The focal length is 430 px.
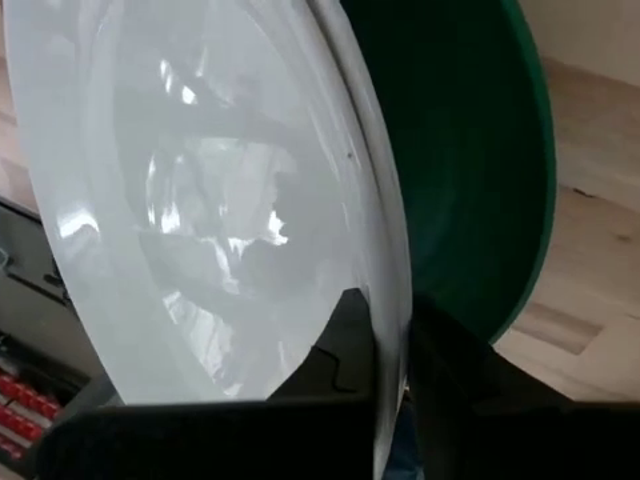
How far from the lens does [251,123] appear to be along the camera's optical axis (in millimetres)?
154

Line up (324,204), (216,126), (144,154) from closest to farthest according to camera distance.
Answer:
(324,204) → (216,126) → (144,154)

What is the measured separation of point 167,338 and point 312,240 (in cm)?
10.1

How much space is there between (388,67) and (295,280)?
8.9 centimetres

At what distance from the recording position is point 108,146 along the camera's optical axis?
202 mm

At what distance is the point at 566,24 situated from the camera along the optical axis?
0.457 ft

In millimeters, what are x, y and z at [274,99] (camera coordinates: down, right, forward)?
(-46, -15, 142)

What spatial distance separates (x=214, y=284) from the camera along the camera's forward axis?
0.19 metres

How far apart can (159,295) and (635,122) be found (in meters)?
0.21

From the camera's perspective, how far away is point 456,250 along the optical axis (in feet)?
0.62

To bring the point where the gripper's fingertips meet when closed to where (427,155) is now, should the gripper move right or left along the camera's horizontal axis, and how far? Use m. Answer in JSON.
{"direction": "right", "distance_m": 0.025}

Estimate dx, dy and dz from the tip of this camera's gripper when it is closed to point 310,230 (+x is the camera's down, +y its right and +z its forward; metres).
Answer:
(-0.022, -0.023, 0.040)

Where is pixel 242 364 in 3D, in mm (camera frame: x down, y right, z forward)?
(52, -32, 182)

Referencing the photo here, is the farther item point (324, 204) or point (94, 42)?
point (94, 42)

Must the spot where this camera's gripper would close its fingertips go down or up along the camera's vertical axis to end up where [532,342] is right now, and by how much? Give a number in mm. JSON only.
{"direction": "down", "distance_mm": 36}

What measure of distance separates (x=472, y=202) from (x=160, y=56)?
0.448 ft

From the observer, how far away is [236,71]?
5.86 inches

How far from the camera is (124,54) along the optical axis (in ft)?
0.59

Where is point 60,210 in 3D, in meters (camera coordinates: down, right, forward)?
(-0.014, -0.122, 0.214)

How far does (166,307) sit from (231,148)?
3.45 inches

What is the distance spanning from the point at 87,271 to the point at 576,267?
23.0 centimetres

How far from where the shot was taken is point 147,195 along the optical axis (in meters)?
0.20

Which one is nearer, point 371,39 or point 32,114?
point 371,39

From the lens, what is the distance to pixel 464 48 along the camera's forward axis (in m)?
0.15

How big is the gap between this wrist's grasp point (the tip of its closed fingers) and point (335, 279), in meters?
0.04

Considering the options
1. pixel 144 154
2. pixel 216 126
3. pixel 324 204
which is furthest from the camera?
pixel 144 154

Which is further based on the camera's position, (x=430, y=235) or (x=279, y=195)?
(x=430, y=235)
